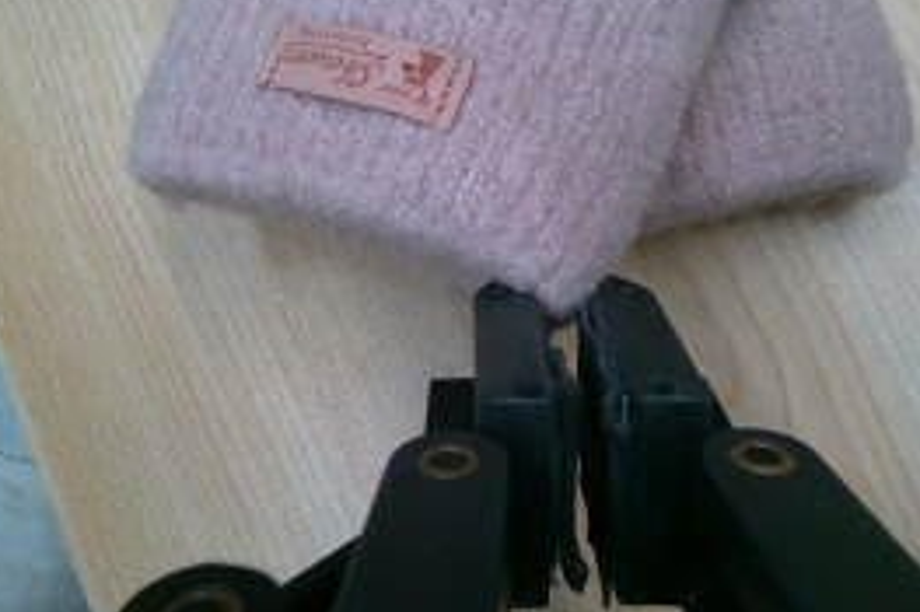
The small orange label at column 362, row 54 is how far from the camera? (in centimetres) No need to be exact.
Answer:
11 cm.
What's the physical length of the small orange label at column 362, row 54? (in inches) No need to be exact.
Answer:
1 in.
